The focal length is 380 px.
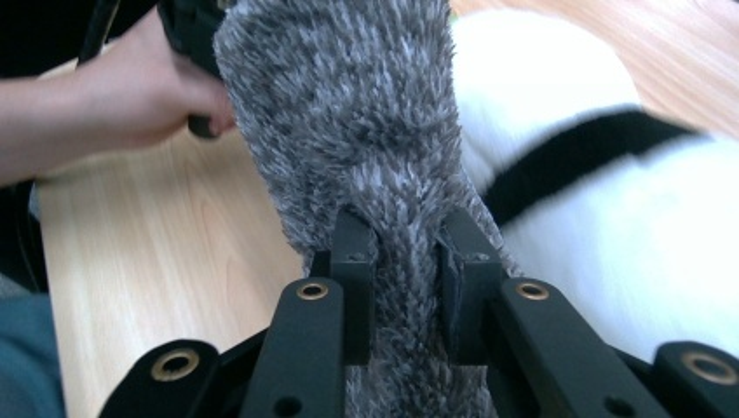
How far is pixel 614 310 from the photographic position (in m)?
0.118

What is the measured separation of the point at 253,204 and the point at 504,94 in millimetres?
197

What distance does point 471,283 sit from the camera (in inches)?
2.93

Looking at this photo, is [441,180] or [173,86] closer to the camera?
[441,180]

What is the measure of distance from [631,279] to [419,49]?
0.099 m

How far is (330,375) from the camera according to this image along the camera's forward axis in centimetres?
5.1

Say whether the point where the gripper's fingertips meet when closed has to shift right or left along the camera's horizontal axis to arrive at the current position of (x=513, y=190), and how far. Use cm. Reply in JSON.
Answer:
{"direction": "right", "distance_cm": 5.1}

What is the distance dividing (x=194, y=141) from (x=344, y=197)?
28.0cm

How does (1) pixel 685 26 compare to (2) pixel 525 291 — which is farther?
(1) pixel 685 26

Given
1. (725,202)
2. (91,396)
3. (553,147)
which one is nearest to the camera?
(725,202)

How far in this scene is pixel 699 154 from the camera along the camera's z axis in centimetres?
13.4

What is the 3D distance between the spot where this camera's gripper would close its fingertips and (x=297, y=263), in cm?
16.2

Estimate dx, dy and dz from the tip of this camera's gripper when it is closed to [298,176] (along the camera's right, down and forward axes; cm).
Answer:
(-2.6, -1.7, -1.7)

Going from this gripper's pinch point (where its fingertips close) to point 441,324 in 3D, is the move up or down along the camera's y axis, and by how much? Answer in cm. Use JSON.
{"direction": "down", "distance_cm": 1.8}

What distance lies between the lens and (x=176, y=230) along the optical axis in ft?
0.943

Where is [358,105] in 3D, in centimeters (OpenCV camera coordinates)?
(-0.2, -2.3, 8.3)

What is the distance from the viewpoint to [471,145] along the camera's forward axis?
0.171m

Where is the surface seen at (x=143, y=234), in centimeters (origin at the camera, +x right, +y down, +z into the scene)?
(-17.2, 1.9, 29.0)

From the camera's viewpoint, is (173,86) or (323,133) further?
(173,86)

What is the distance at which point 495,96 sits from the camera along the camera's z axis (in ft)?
0.559

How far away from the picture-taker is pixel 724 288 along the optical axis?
0.108 metres

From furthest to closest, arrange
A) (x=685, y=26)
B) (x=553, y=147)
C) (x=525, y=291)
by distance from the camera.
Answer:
(x=685, y=26), (x=553, y=147), (x=525, y=291)

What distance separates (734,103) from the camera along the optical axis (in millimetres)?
276

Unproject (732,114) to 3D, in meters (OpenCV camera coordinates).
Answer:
(0.264, -0.069, 0.272)

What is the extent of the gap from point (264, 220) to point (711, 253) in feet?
0.810

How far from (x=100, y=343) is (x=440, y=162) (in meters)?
0.276

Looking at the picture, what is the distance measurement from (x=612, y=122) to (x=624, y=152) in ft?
0.058
